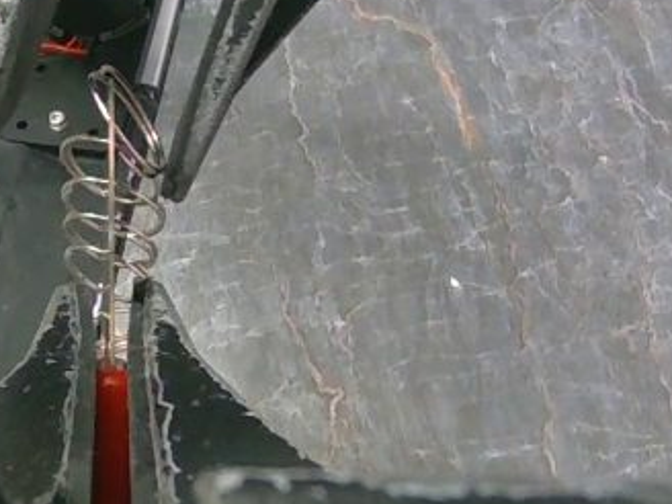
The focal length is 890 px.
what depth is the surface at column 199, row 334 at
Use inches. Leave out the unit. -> 16.4
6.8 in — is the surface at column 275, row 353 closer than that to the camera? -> no
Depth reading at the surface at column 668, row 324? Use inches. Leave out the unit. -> 17.5
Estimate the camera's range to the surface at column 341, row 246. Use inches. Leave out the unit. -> 17.6
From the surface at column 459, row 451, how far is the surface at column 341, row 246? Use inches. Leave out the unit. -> 4.3
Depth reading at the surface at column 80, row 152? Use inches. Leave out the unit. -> 17.8
